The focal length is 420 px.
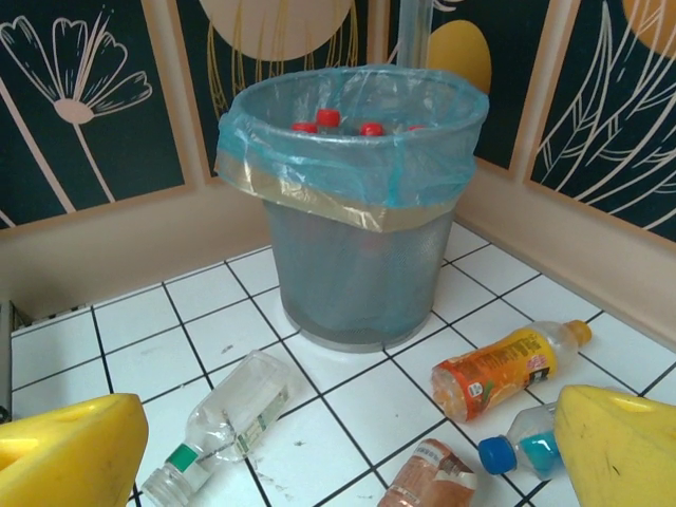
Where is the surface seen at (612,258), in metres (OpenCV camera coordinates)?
(0.388, 0.000, 0.585)

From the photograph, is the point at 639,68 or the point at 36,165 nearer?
the point at 639,68

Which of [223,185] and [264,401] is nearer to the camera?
[264,401]

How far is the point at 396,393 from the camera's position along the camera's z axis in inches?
18.57

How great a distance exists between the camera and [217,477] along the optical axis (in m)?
0.40

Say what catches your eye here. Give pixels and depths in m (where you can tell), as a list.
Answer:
- white tiled floor [201,327]: 0.558 m
- clear bottle [227,417]
- blue-cap bottle [523,449]: 0.381 m
- brown crushed bottle [433,475]: 0.337 m
- orange-label bottle [507,370]: 0.428 m

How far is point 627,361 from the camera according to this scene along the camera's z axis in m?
0.50

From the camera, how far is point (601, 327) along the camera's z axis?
21.65 inches

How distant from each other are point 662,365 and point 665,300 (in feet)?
0.31

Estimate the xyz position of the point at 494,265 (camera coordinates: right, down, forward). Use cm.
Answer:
(24.9, 1.2, 66.1)

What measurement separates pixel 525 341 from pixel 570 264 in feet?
0.86

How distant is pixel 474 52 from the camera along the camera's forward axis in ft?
2.18

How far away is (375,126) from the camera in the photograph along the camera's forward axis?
0.55 metres

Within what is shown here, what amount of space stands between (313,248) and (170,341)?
251 mm

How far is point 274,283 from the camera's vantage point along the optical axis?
63.1 cm

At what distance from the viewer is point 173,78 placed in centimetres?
58.0

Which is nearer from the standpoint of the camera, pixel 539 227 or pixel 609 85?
pixel 609 85

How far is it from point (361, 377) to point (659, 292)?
0.41 meters
